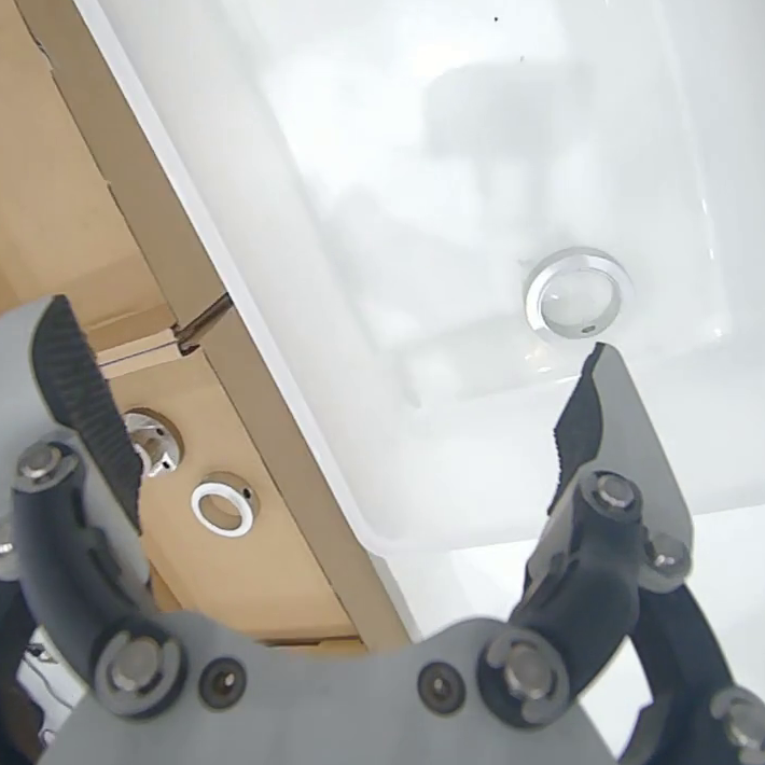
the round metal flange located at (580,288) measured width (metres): 0.049
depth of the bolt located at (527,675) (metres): 0.055
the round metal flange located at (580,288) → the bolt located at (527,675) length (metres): 0.229
